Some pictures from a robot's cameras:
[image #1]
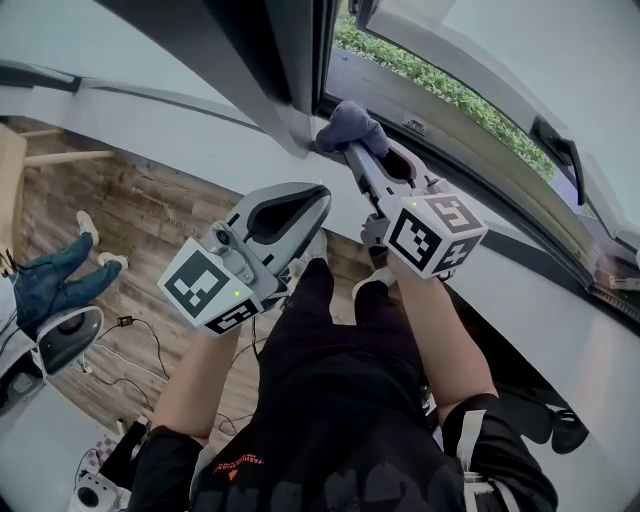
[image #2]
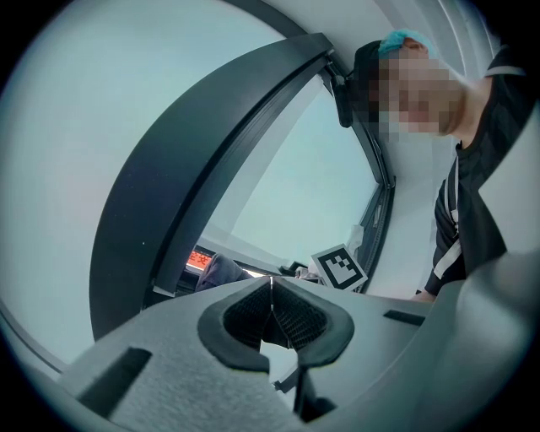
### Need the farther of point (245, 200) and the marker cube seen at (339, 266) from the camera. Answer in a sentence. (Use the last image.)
Of point (245, 200) and the marker cube seen at (339, 266), the camera is farther from point (245, 200).

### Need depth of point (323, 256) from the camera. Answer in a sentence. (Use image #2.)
Along the camera's viewing axis, point (323, 256) is 167 millimetres out.

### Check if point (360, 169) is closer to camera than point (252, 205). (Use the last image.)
No.

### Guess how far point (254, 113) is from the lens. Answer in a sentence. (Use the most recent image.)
Point (254, 113) appears at a camera distance of 160 millimetres.

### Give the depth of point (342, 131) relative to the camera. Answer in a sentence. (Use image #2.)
The camera's distance to point (342, 131) comes out to 468 millimetres.

